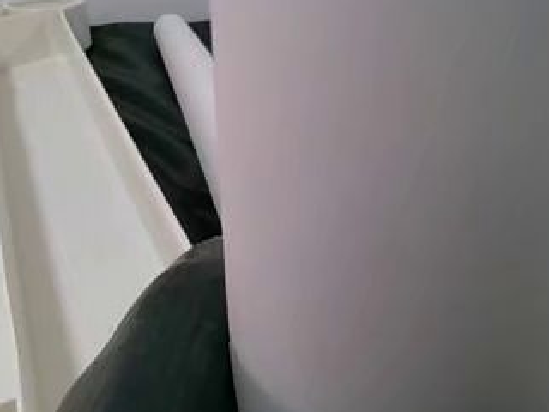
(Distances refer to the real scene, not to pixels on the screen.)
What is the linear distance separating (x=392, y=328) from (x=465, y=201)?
0.037 ft

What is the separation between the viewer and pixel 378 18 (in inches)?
1.93

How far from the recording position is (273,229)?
0.182 ft

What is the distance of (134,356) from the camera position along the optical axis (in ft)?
0.207

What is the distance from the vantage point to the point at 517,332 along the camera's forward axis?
5.3 centimetres

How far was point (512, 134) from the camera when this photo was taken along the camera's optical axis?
4.9cm

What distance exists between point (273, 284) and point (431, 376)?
15 millimetres

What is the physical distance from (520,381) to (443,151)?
2.1 cm

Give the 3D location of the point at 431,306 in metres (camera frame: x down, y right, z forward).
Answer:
(0.008, 0.012, 0.052)

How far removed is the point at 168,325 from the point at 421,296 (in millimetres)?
25

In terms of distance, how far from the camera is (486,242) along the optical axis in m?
0.051

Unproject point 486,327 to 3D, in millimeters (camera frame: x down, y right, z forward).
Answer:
(9, 16, 53)

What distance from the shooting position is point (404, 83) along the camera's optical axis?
0.162 feet

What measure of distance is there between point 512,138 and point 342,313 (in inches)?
0.73

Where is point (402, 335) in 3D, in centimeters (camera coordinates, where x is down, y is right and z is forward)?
(1.0, 1.0, 5.3)

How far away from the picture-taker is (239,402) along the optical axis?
66 millimetres

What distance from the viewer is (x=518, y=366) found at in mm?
55

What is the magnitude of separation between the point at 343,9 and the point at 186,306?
32mm
